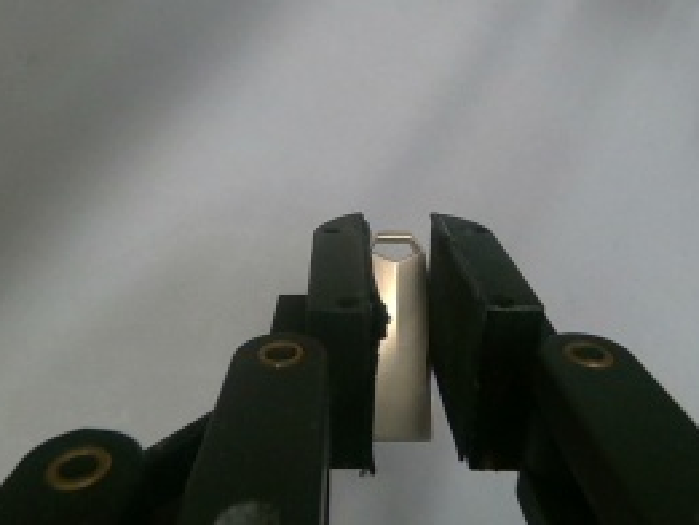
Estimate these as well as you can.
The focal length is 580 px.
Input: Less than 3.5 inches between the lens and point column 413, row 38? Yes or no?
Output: No.
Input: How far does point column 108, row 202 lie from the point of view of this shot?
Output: 5.0 inches, roughly.
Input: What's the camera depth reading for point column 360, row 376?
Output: Roughly 3.1 inches.
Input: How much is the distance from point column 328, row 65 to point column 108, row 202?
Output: Roughly 2.7 inches.
